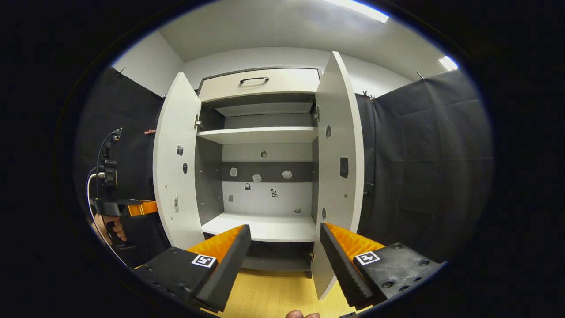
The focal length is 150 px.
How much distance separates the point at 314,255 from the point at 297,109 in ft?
1.174

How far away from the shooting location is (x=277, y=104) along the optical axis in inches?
11.02

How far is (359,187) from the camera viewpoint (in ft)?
0.297

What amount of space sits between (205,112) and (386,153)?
567 millimetres

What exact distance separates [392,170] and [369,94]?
1.333ft

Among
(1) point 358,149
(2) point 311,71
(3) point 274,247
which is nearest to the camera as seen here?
(1) point 358,149

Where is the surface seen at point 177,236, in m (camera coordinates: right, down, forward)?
(-0.164, 0.129, 0.143)

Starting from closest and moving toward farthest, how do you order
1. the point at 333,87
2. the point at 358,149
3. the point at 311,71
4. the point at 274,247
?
the point at 358,149
the point at 333,87
the point at 311,71
the point at 274,247

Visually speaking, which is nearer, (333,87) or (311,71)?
(333,87)

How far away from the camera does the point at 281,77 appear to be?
8.70 inches

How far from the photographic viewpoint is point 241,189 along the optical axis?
1.147 feet

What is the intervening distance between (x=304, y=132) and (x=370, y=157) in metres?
0.351

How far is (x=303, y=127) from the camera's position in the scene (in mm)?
231

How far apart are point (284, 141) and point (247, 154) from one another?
0.103 meters

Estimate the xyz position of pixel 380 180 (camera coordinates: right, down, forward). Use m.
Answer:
(0.350, 0.074, 0.422)

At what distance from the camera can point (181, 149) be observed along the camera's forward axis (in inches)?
7.18

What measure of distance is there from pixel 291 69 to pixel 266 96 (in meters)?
0.085

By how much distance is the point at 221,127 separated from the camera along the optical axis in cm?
33.9

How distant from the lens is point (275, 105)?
29.3 cm

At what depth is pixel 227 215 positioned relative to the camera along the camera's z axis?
322mm

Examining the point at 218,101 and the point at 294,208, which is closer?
the point at 218,101

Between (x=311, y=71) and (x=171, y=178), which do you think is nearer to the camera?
(x=171, y=178)

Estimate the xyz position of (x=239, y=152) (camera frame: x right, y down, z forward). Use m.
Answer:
(-0.115, -0.030, 0.354)
